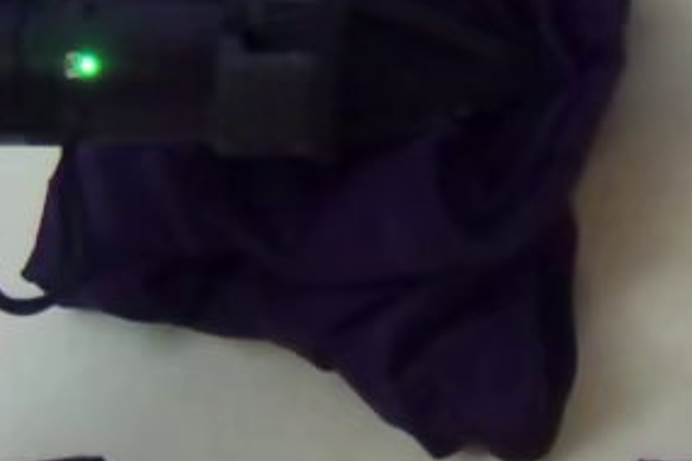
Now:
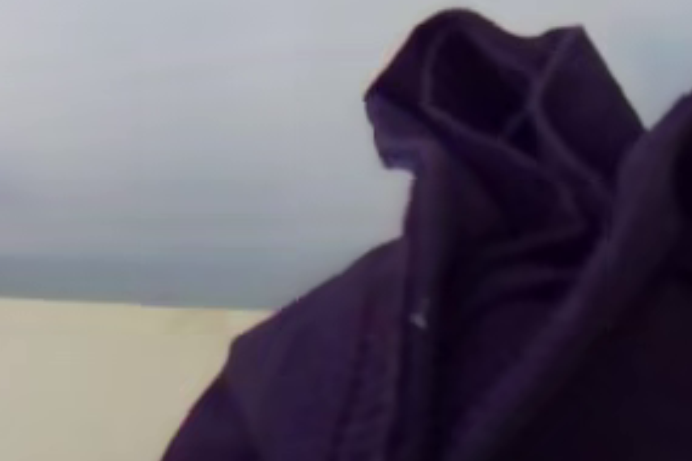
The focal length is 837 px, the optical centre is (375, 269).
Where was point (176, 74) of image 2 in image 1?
out of view
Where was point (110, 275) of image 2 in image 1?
hidden
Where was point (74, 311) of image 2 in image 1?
out of view
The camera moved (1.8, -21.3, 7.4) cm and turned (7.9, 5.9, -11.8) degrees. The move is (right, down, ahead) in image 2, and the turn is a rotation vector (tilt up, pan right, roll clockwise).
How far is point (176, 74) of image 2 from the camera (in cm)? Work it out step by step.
In image 1: out of view, so can't triangulate
Depth ≈ 53.2 cm
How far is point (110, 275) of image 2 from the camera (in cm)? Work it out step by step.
In image 1: hidden, so can't triangulate
Depth ≈ 73.1 cm
